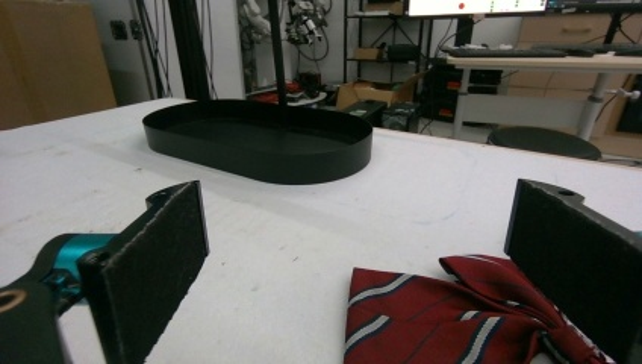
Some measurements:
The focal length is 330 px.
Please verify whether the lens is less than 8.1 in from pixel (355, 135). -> no
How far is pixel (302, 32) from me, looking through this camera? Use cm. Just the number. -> 297.9
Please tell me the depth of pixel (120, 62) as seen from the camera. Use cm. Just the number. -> 218.0
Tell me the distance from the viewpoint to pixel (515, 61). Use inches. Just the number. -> 47.3
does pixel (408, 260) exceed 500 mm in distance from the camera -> no
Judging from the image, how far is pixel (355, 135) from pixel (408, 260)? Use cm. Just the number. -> 21.8
